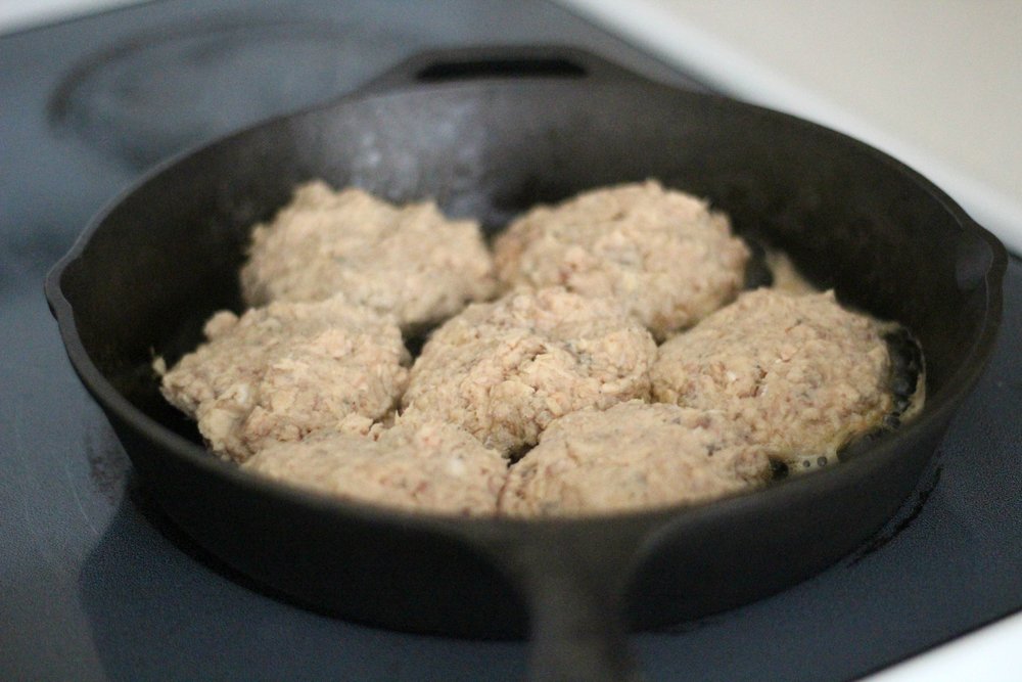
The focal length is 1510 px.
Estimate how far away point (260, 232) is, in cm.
61.3
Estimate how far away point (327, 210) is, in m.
0.609
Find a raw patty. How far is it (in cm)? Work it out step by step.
Pixel: (633, 462)
Edge pixels: (508, 476), (759, 448)
Size in pixels = √((759 - 508)² + (476 - 448)²) = 253 px
Physical size ≈ 7.9 cm
Depth = focal length × physical size / size in pixels = 1510 × 7.9 / 253 = 47.2 cm
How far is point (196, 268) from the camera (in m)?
0.606
